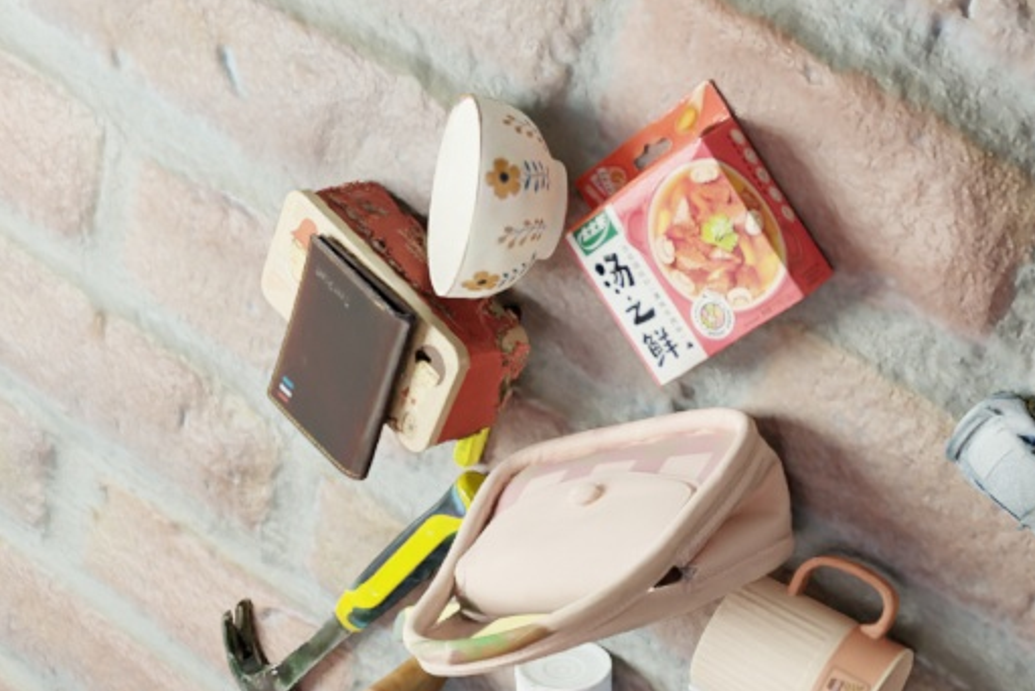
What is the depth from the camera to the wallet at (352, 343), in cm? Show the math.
Opposite edges: (316, 236), (361, 479)
Actual span parallel to the image plane ≈ 14.9 cm
Span in the image = sqrt((361 - 316)^2 + (479 - 236)^2) = 247 px
Focal length ≈ 1860 px
Depth = focal length * actual span / span in the image = 1860 * 14.9 / 247 = 112.2 cm
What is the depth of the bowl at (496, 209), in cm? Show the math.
Opposite edges: (489, 98), (489, 298)
Actual span parallel to the image plane ≈ 11.4 cm
Span in the image = 298 - 98 = 200 px
Depth = focal length * actual span / span in the image = 1860 * 11.4 / 200 = 106.0 cm
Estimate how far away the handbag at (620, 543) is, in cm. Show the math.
Opposite edges: (400, 617), (790, 496)
Actual span parallel to the image plane ≈ 23.2 cm
Span in the image = sqrt((790 - 400)^2 + (617 - 496)^2) = 408 px
Depth = focal length * actual span / span in the image = 1860 * 23.2 / 408 = 105.8 cm
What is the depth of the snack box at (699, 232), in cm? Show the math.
Opposite edges: (626, 140), (751, 332)
Actual span parallel to the image plane ≈ 12.7 cm
Span in the image = sqrt((751 - 626)^2 + (332 - 140)^2) = 229 px
Depth = focal length * actual span / span in the image = 1860 * 12.7 / 229 = 103.2 cm
